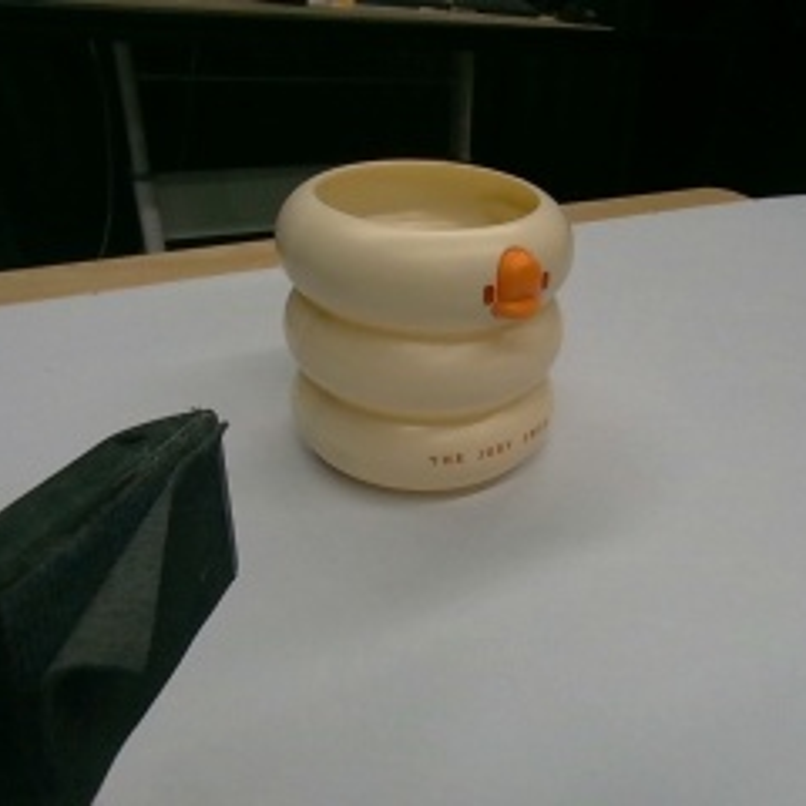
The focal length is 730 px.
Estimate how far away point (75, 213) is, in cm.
152.9
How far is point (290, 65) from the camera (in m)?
1.57
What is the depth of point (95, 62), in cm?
139.4
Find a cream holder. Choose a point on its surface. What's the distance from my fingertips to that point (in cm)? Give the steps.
Where the fingertips would meet: pixel (580, 445), depth ≈ 11.2 cm
Cream holder: pixel (428, 243), depth ≈ 21.8 cm
Ahead = object depth − fingertip depth = 21.8 − 11.2 = 10.6 cm
Right of the fingertips ≈ -3.6 cm
Down from the fingertips ≈ -5.4 cm
Distance = √(ahead² + right² + down²) = √(10.6² + (-3.6)² + (-5.4)²) = 12.4 cm
